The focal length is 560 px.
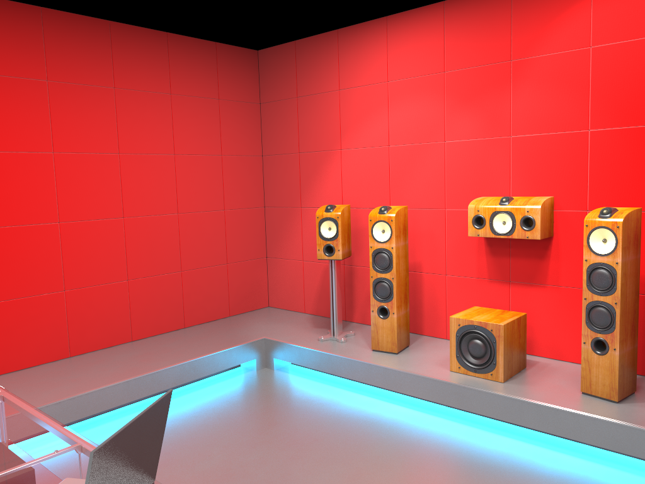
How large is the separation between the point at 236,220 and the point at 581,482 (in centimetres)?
355

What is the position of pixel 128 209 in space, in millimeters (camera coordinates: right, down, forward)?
(-1536, -257, 4429)

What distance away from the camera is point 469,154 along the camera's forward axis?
4007 mm

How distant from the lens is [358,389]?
400cm

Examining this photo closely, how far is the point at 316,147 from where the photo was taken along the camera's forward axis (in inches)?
196

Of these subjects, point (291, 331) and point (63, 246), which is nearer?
point (63, 246)

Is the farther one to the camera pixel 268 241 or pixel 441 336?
pixel 268 241

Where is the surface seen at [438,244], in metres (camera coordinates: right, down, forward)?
(0.88, 0.02, 4.25)

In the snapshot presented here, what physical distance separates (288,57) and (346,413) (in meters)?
3.19

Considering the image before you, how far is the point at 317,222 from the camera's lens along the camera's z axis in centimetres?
427

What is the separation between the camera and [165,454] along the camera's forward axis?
3127mm

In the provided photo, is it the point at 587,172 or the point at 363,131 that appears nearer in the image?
the point at 587,172

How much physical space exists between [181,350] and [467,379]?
211 centimetres

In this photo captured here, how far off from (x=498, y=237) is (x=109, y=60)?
3.18m

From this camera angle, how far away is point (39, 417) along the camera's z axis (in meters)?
1.98

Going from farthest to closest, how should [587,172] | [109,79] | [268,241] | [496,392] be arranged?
[268,241], [109,79], [587,172], [496,392]

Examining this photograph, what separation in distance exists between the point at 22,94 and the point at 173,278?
181 centimetres

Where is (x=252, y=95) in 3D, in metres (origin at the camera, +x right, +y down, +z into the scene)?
(-0.67, -1.39, 5.32)

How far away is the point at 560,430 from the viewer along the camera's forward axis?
2.97 meters

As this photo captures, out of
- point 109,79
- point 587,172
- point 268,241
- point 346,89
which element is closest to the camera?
point 587,172

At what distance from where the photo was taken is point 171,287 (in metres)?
4.75

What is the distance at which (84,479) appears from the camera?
1.51m

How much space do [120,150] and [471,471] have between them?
3.36 metres
